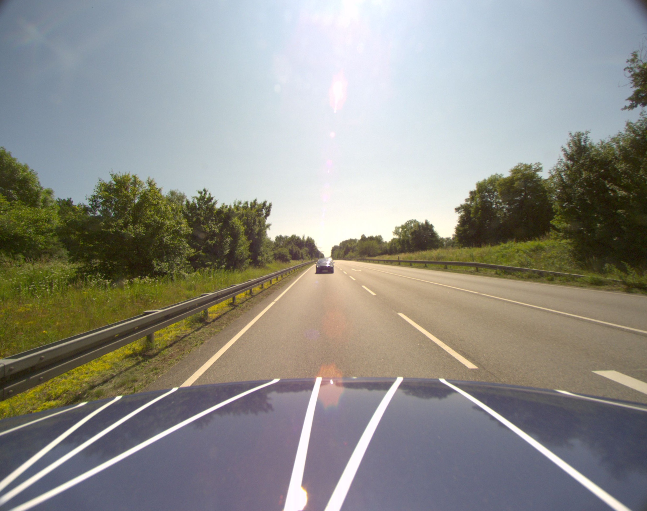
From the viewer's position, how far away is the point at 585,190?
13.0 meters

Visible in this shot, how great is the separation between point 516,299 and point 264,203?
23082mm

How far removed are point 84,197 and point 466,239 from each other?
4425 cm

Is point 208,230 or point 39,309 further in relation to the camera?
point 208,230

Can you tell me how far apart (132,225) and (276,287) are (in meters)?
7.01

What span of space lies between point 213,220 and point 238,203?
8.76 m

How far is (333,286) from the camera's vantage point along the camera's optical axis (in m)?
13.1

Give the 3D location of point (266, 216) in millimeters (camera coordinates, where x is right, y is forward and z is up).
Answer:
(-6041, 24980, 4005)

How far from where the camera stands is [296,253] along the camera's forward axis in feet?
232

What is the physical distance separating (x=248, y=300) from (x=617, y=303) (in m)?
11.6

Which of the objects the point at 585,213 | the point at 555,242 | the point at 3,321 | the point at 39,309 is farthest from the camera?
the point at 555,242

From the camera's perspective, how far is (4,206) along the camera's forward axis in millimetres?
11464

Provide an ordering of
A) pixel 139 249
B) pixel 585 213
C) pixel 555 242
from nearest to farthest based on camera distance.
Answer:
pixel 139 249 < pixel 585 213 < pixel 555 242

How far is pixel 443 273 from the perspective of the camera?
18185mm

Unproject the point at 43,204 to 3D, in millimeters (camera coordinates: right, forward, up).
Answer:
(-23402, 19600, 4261)

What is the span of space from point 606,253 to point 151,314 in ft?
66.5

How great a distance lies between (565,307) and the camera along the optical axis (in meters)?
6.63

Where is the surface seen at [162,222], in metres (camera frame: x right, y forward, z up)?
(-6.86, 10.07, 1.40)

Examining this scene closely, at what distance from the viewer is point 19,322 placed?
4924 millimetres

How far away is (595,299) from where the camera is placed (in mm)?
7653

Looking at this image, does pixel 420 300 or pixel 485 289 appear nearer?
pixel 420 300

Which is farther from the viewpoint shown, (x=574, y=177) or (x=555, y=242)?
(x=555, y=242)

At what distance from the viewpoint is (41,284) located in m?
6.88
